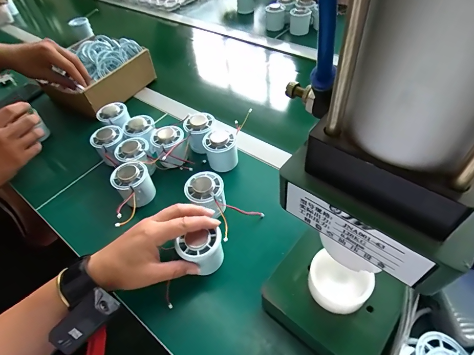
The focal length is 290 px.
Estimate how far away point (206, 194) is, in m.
0.393
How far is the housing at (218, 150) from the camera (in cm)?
47.7
